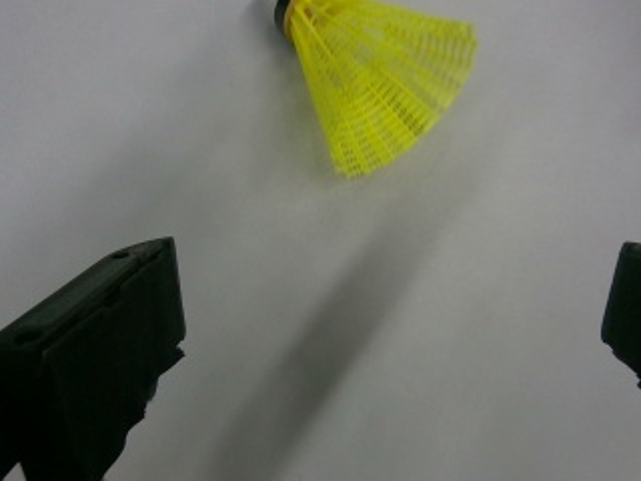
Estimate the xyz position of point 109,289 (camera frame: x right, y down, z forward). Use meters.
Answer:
(-0.033, 0.008, 0.072)

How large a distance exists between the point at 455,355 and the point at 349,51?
0.424 feet

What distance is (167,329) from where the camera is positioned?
0.09m

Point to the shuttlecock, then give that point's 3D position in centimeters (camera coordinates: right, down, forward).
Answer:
[383, 85], at (2.6, -6.3, 17.4)

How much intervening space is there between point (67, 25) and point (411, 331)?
18.0 centimetres

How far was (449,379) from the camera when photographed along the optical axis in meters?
0.17

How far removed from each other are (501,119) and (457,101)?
0.02m

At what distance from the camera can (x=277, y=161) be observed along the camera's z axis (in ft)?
0.58

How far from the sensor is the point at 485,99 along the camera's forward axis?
0.598 feet

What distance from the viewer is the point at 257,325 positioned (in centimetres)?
17.1

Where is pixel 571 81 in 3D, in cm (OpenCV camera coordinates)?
(11.2, -7.1, 18.5)

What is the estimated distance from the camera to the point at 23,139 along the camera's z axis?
0.17 meters

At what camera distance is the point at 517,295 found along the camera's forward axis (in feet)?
0.58

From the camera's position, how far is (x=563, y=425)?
17.5 centimetres

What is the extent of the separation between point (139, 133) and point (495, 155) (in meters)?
0.14
